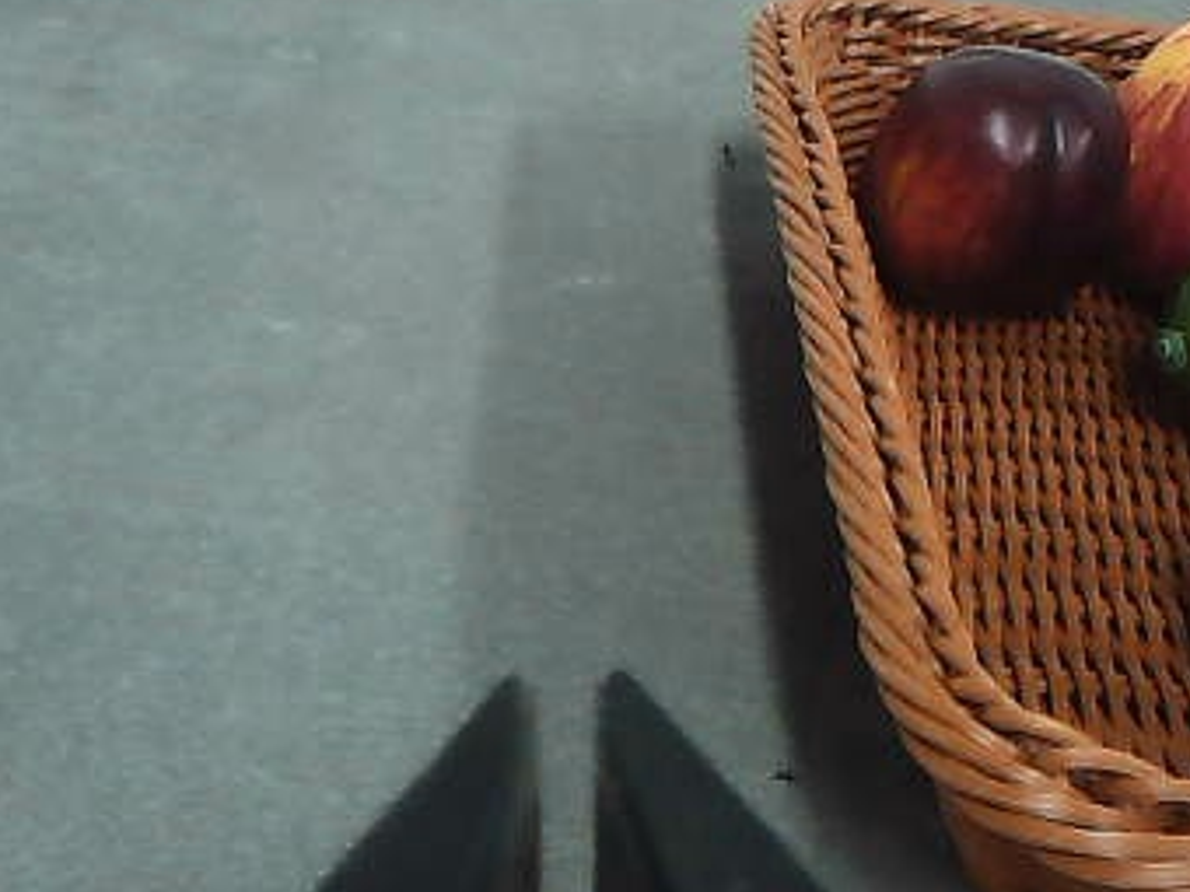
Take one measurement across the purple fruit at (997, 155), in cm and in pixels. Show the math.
Real span ≈ 6.3 cm
Edges: (997, 47), (997, 309)
Span in pixels = 309 − 47 = 262 px
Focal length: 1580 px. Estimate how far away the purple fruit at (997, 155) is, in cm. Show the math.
Distance = focal length × real span ÷ span in pixels = 1580 × 6.3 ÷ 262 = 38.0 cm
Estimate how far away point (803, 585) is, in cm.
31.3
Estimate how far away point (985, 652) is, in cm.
29.3
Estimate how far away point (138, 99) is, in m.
0.45
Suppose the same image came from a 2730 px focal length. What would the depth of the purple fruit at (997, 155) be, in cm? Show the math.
Distance = focal length × real span ÷ span in pixels = 2730 × 6.3 ÷ 262 = 65.6 cm
